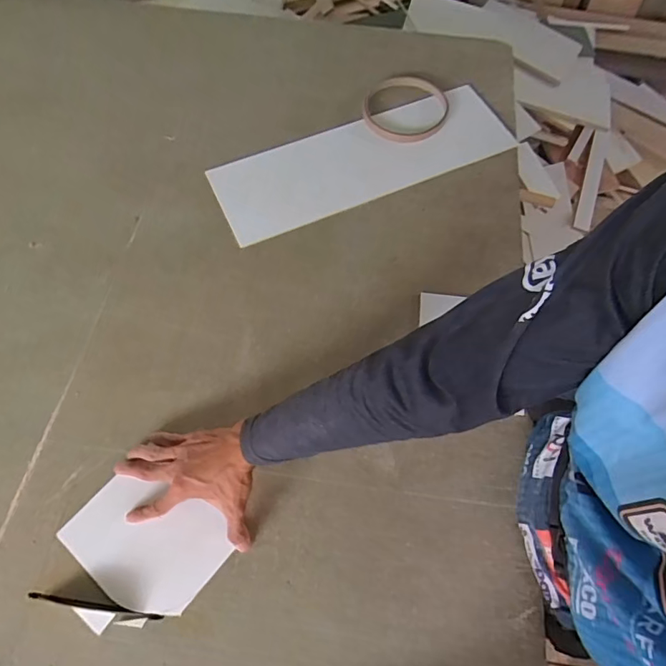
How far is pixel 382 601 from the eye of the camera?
0.540 meters

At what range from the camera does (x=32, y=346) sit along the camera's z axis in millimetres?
659

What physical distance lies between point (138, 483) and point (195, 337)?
214 millimetres

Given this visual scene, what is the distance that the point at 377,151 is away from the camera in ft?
2.743

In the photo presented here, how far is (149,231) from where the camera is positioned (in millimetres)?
744

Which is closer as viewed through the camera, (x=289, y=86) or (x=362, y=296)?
(x=362, y=296)

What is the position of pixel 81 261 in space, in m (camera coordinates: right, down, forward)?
(-0.401, -0.114, 0.730)

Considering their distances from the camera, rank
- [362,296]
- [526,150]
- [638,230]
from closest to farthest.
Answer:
[638,230]
[362,296]
[526,150]

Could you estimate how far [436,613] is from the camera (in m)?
0.535

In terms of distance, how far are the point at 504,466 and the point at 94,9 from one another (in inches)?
48.14

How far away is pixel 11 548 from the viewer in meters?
0.549

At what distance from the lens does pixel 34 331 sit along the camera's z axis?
0.669 metres

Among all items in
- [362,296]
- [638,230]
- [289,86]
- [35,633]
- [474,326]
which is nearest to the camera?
[638,230]

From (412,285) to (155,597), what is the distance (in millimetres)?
541

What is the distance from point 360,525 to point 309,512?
2.63 inches

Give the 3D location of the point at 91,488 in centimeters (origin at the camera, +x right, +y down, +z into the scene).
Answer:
(-30.8, 19.8, 58.3)

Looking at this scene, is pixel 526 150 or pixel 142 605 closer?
pixel 142 605

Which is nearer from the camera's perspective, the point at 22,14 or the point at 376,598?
the point at 376,598

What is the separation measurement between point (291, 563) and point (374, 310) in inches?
14.31

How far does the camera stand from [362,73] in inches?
34.03

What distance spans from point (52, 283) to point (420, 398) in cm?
61.5

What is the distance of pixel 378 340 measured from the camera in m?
0.668

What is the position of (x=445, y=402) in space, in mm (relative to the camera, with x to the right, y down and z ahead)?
(96, 59, 389)
